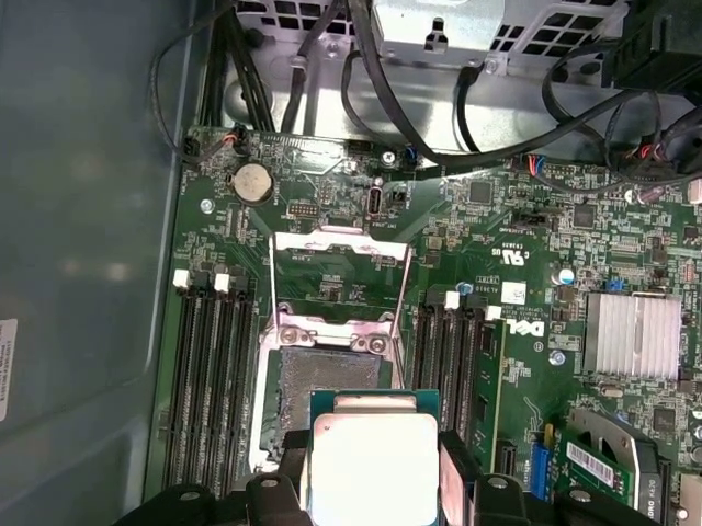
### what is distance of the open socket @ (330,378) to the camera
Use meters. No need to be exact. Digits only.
0.23

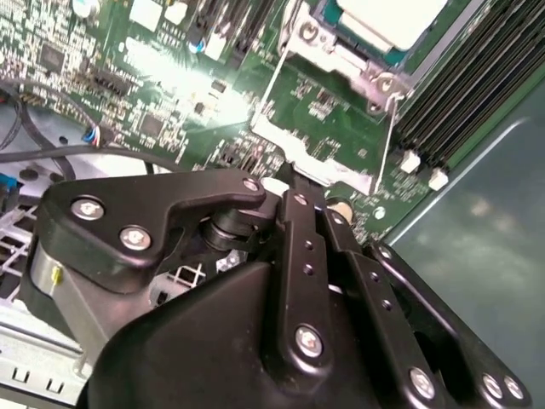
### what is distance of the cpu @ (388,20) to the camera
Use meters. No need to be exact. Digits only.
0.15

